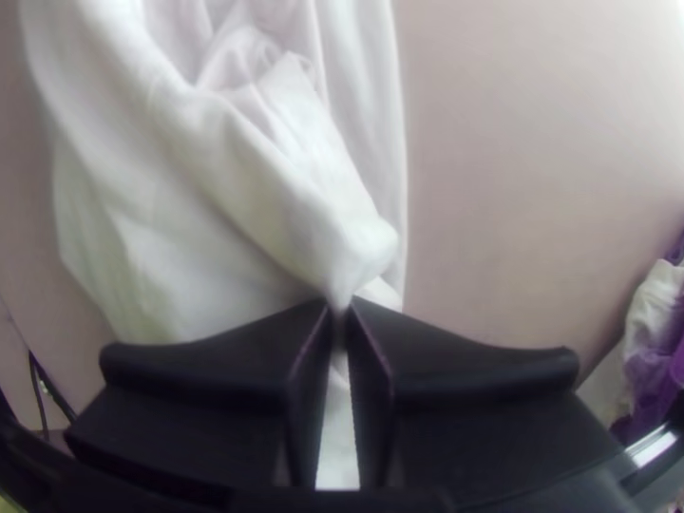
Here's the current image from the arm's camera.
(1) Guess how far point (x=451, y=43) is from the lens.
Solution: 13.0 cm.
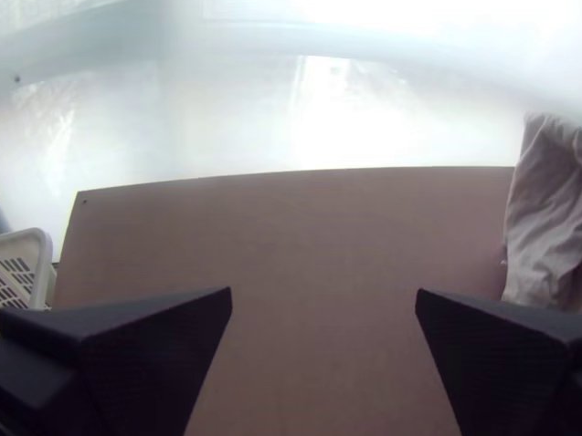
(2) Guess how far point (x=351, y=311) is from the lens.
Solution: 37.9 cm.
